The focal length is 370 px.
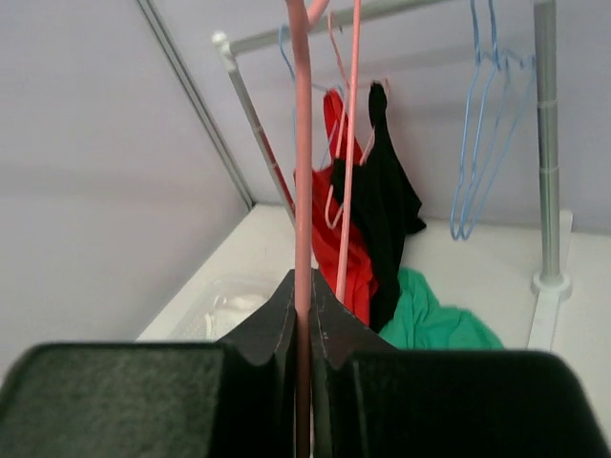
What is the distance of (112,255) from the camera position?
2.957ft

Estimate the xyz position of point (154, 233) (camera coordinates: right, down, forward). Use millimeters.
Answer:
(-406, -1, 988)

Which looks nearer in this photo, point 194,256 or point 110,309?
point 110,309

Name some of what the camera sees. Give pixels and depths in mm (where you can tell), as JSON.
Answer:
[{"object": "basket", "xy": [225, 301]}, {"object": "rack", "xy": [548, 142], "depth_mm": 475}, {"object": "pink hanger", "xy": [305, 190]}, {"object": "blue hangers", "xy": [478, 142]}]

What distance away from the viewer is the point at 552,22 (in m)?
0.40

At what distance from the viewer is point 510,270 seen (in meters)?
0.71

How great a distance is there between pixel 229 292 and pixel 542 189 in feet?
1.97

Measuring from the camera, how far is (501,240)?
0.77 metres

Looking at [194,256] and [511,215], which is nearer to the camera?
[511,215]

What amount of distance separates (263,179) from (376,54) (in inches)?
21.38

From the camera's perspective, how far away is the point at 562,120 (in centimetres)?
62.8

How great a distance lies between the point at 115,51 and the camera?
0.85m

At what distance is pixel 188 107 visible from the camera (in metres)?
1.03

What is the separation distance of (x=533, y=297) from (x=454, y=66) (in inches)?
16.92

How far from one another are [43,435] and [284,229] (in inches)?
40.30

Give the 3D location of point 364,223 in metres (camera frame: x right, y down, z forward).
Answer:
(0.092, -0.016, 0.595)

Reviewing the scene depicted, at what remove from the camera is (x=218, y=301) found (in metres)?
0.79

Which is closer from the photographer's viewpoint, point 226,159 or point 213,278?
point 213,278
